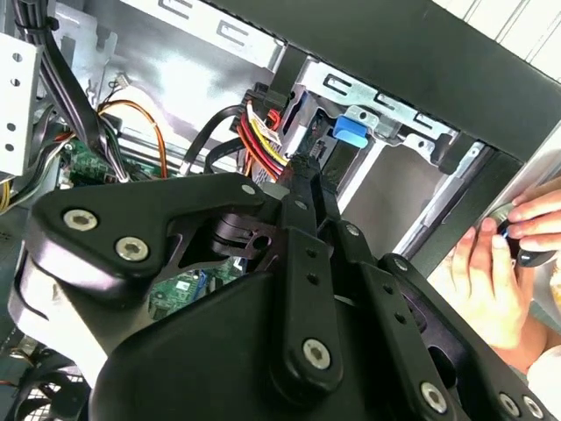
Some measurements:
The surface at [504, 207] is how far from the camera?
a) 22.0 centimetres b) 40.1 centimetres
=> b
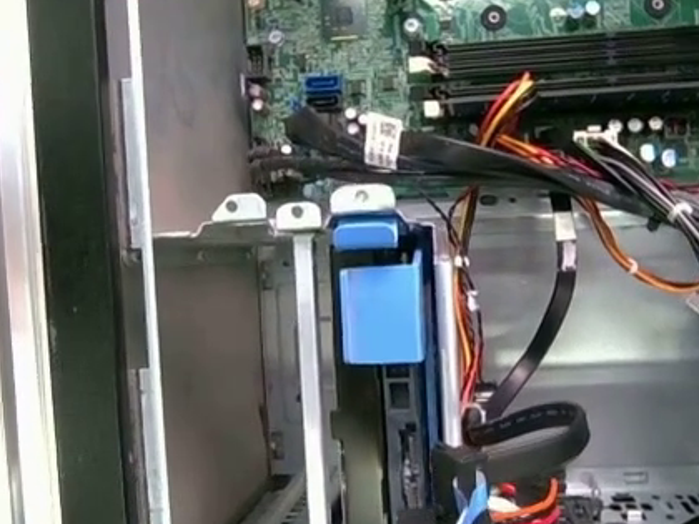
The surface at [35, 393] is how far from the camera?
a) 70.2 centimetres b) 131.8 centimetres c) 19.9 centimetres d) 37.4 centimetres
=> d
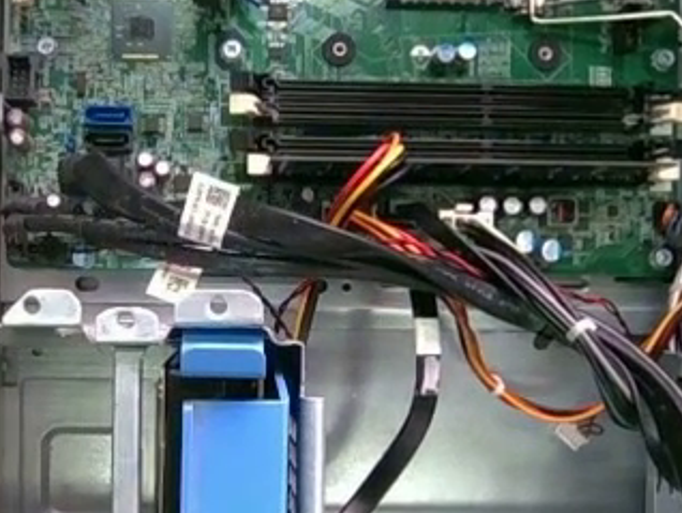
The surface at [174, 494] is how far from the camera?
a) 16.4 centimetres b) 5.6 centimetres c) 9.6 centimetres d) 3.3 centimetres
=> a
